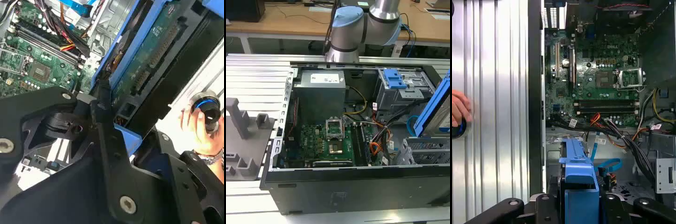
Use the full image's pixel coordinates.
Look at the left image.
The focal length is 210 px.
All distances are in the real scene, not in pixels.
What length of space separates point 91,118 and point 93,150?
1.05 inches

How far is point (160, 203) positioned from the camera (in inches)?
2.98

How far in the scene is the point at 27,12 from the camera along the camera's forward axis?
15.66 inches

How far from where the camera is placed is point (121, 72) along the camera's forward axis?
12.9 centimetres

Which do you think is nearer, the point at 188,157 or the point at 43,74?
the point at 188,157

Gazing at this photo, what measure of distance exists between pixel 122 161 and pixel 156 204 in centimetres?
1.9

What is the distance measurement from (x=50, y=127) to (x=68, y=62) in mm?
357

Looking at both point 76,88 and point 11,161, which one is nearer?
point 11,161

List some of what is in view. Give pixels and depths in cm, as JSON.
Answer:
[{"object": "disk", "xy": [152, 51], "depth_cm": 10.3}]

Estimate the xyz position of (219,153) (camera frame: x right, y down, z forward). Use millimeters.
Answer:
(273, 108, 538)

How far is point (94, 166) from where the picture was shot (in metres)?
0.078

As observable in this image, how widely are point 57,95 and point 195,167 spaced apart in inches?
3.17

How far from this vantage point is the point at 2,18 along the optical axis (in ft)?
1.311

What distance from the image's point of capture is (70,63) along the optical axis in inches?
17.45

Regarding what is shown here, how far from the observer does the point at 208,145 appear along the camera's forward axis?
1.634 ft

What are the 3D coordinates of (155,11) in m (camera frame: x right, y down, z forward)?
(0.024, -0.054, 0.112)

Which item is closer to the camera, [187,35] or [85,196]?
[85,196]

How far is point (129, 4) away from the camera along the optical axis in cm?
39.7
